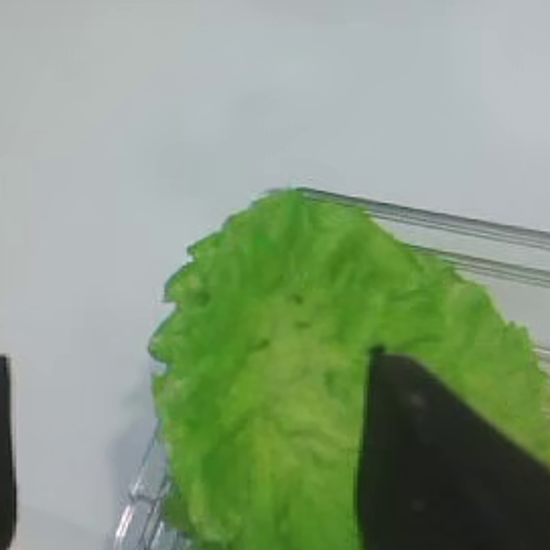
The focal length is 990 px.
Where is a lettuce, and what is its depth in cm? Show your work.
Location: (285, 297)
Edges: (170, 519), (459, 276)
Apparent span = √((459 − 170)² + (519 − 276)²) = 378 px
Actual span ≈ 12.4 cm
Distance from the camera = focal length × actual span ÷ apparent span = 990 × 12.4 ÷ 378 = 32.5 cm
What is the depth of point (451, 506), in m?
0.086
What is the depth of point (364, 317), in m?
0.320
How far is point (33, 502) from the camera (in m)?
0.379
